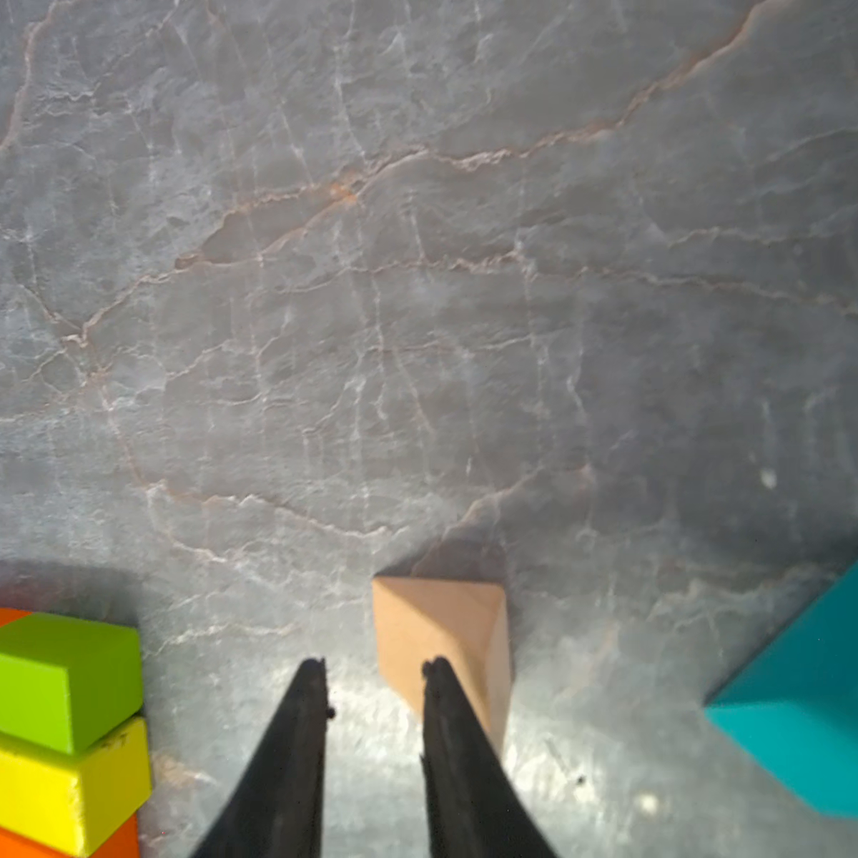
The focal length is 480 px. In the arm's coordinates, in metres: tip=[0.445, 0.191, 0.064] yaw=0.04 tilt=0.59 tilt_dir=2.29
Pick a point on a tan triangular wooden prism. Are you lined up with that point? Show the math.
Tan triangular wooden prism: at (434, 618)
Spot straight below the gripper: (421, 621)
Gap right in the image: about 0.004 m
Gap up in the image: about 0.002 m
Image right, in the arm's axes = (cos(yaw), sin(yaw)) = (cos(0.04), sin(0.04)) = (0.999, 0.040)
Image up, in the arm's axes = (-sin(yaw), cos(yaw)) = (-0.040, 0.999)
Move = gap right * image right + gap up * image up = 0.004 * (0.999, 0.040) + 0.002 * (-0.040, 0.999) = (0.004, 0.002) m
New position = tip + move = (0.445, 0.191) + (0.004, 0.002) = (0.449, 0.193) m
Length of the move = sqrt(0.004^2 + 0.002^2) = 0.004 m
Lined up (within 0.02 m)? 0.004 < 0.02, so yes
